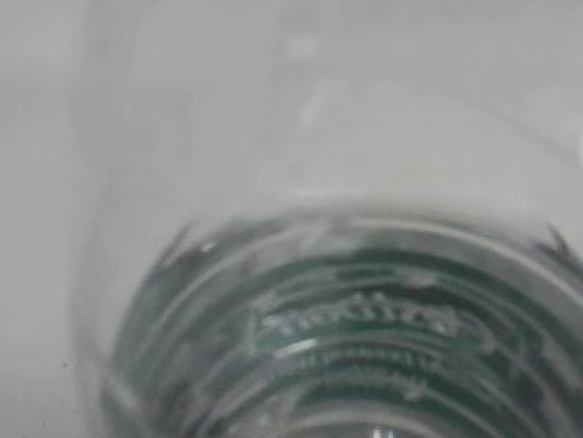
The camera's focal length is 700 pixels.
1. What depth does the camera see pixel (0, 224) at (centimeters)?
26
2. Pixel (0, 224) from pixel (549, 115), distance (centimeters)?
24
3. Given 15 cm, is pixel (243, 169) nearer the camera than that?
Nope.
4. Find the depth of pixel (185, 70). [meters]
0.36
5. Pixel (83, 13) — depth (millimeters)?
444
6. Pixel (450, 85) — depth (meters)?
0.35
